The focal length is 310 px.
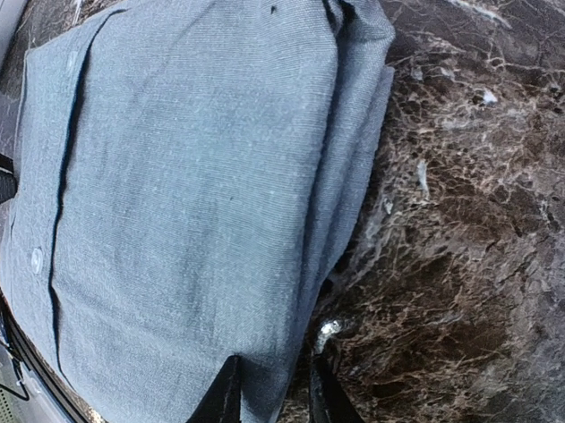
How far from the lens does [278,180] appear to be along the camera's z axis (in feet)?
0.268

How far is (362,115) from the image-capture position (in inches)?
3.09

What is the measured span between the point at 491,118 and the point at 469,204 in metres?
0.026

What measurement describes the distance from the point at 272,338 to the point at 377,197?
0.052 metres

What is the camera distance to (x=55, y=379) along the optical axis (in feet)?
0.752

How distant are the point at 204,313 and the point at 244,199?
4.0 centimetres

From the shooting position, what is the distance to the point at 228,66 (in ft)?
0.299

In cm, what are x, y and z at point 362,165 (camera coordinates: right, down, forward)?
(2.2, -1.3, 8.3)

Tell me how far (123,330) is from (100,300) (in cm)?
1.9

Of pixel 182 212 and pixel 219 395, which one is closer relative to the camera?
pixel 219 395

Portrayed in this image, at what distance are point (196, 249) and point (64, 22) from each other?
25.5 centimetres

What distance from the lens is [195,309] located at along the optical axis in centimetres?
9.6

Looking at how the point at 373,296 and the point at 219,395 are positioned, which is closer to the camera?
the point at 219,395

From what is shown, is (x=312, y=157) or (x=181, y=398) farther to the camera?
(x=181, y=398)

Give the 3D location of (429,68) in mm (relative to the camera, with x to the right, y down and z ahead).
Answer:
(44, -42, 77)

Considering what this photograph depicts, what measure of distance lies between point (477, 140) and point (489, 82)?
1.8 cm

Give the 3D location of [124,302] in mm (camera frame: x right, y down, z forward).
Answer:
(-66, 38, 113)

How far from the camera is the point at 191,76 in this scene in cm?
9.9

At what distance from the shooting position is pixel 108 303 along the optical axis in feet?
0.388

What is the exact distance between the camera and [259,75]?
0.086m

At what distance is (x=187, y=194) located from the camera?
0.098m
